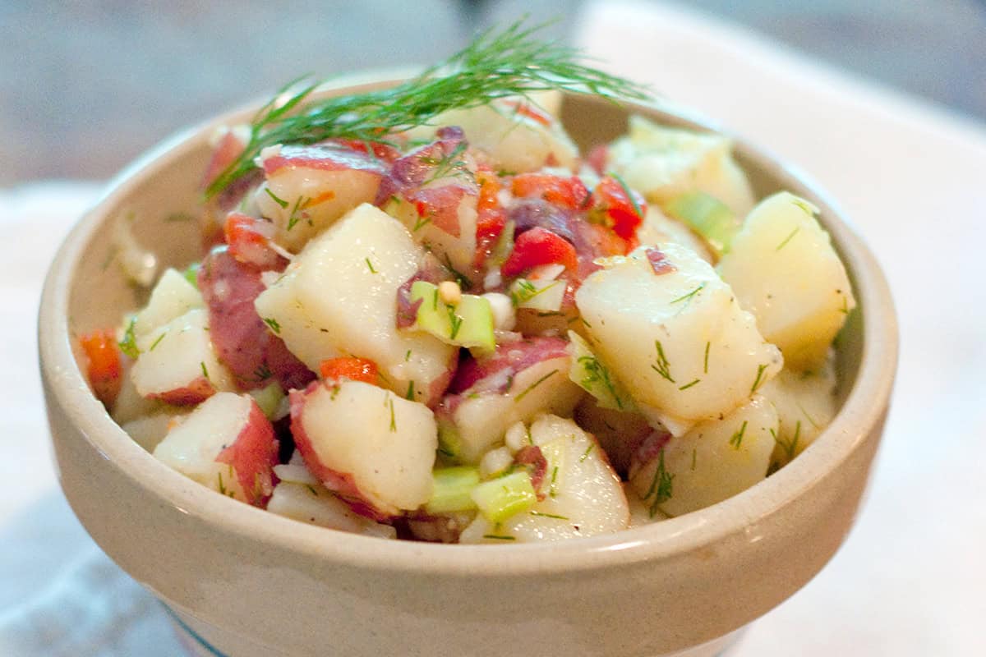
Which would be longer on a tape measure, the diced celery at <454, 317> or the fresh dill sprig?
the fresh dill sprig
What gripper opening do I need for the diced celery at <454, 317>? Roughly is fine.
9 mm
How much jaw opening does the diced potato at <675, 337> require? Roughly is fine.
34 mm
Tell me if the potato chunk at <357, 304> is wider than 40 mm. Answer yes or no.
no
